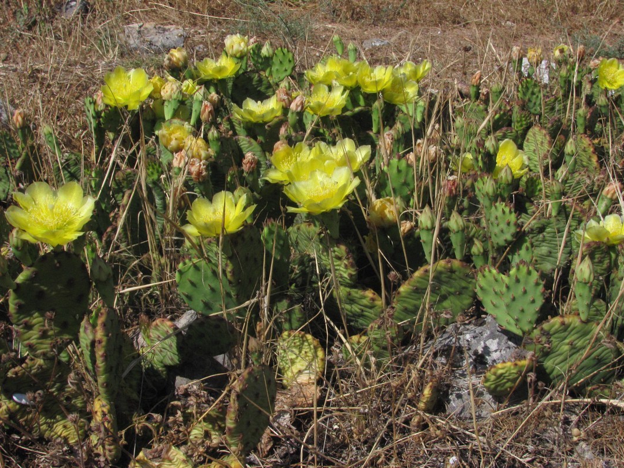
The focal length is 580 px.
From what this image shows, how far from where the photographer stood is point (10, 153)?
2.20 meters

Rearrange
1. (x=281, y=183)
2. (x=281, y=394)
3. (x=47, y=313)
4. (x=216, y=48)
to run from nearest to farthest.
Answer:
(x=47, y=313) → (x=281, y=394) → (x=281, y=183) → (x=216, y=48)

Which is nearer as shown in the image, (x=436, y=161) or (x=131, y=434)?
(x=131, y=434)

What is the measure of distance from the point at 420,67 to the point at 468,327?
1240mm

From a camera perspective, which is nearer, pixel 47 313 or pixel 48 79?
pixel 47 313

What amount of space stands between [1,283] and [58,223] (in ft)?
0.60

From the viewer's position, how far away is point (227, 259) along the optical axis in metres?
1.54

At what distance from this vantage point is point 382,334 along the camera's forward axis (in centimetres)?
159

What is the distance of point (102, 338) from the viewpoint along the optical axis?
1.21 meters

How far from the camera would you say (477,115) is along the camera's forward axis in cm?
258

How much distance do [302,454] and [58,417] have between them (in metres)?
0.60

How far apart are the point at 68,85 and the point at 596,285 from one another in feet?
9.29

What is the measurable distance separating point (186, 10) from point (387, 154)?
350 centimetres

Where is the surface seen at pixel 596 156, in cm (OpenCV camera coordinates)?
(113, -31, 230)

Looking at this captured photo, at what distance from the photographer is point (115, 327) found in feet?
4.12

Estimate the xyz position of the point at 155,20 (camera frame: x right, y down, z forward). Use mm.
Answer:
(-1290, -1761, 4777)

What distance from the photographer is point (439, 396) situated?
156cm

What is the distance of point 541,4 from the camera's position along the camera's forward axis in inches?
207

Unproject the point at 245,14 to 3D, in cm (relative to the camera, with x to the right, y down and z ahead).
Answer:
(-53, -176, 466)

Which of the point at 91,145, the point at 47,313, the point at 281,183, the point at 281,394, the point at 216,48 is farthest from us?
the point at 216,48

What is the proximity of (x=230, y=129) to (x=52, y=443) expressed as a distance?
132 cm

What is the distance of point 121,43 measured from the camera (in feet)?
13.0

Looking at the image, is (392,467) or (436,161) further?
(436,161)
